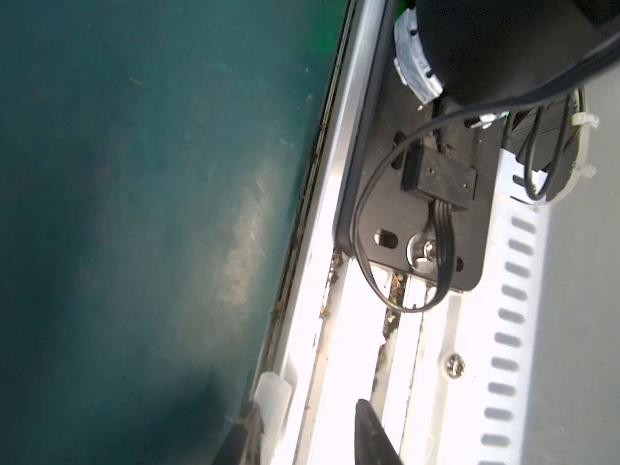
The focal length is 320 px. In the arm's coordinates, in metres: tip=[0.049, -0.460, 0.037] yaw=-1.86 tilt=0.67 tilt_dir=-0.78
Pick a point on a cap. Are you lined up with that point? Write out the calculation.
Cap: at (272, 394)
Going straight down, the gripper lands at: (287, 375)
Gap right in the picture ≈ -0.005 m
Gap up in the picture ≈ -0.005 m
Picture right, in the arm's axes = (cos(yaw), sin(yaw)) = (cos(-1.86), sin(-1.86)) = (-0.285, -0.958)
Picture up, in the arm's axes = (-sin(yaw), cos(yaw)) = (0.958, -0.285)
Move = gap right · picture right + gap up · picture up = -0.005 · (-0.285, -0.958) + (-0.005) · (0.958, -0.285) = (-0.003, 0.006) m
Target = tip + move = (0.049, -0.460) + (-0.003, 0.006) = (0.046, -0.454) m
Distance to move = √((-0.003)² + 0.006²) = 0.007 m
Lined up (within 0.02 m)? 0.007 < 0.02, so yes
